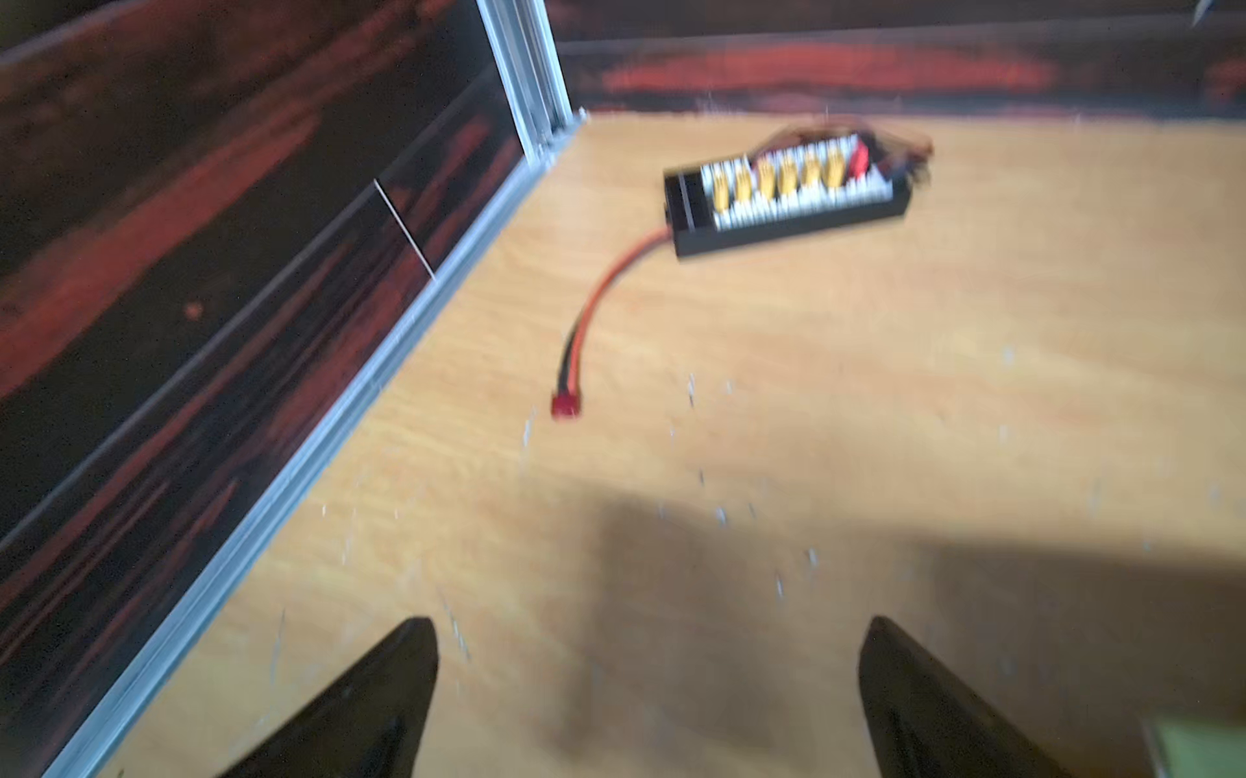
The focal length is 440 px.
How long do you think the connector board is?
1) 2.4 inches
2) 5.2 inches
2) 5.2 inches
